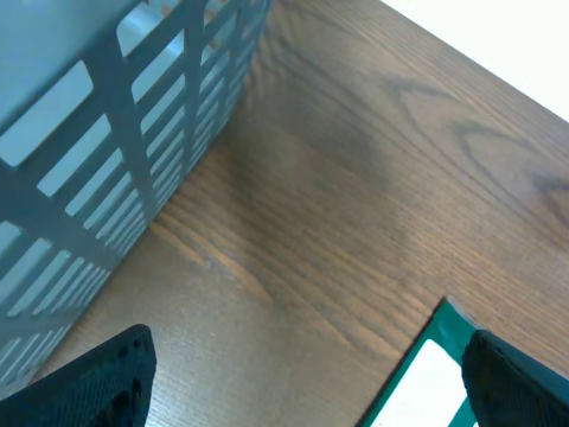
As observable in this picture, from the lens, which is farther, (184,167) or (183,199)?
(183,199)

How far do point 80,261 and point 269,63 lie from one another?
27.6 cm

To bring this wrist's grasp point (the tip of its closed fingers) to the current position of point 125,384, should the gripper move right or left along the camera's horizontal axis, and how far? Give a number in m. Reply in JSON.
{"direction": "left", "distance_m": 0.040}

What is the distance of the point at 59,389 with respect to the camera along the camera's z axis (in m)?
0.066

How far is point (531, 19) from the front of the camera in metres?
0.368

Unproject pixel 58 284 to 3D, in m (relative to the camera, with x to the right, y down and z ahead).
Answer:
(-0.095, 0.030, 0.167)

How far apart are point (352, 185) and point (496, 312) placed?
0.184 metres

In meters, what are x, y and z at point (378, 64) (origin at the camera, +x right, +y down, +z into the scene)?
(0.102, -0.160, 0.408)

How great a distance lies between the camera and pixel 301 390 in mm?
303

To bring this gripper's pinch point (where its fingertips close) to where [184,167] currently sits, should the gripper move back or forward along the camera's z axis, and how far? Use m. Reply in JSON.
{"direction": "forward", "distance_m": 0.178}

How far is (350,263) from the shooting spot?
0.340 metres

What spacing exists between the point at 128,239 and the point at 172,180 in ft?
0.151

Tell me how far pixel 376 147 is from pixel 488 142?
0.138m

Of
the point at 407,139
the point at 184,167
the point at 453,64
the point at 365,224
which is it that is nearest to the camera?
the point at 184,167

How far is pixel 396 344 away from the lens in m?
0.328

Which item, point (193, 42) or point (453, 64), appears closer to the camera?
point (193, 42)

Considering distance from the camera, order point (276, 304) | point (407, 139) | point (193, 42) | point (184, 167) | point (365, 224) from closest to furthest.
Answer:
point (193, 42) < point (184, 167) < point (276, 304) < point (365, 224) < point (407, 139)

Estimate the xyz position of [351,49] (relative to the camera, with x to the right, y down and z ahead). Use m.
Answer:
(0.072, -0.175, 0.406)

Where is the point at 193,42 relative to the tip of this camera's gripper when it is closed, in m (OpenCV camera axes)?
(-0.037, -0.095, 0.044)

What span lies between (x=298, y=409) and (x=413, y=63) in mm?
366

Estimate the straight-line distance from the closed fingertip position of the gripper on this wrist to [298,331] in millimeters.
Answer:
229

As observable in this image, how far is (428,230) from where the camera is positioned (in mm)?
365

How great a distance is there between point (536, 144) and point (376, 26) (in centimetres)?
22.6

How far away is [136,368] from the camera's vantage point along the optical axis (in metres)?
0.092

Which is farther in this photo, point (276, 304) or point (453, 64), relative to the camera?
point (453, 64)

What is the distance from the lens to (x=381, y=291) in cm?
33.9

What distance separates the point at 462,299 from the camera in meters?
0.353
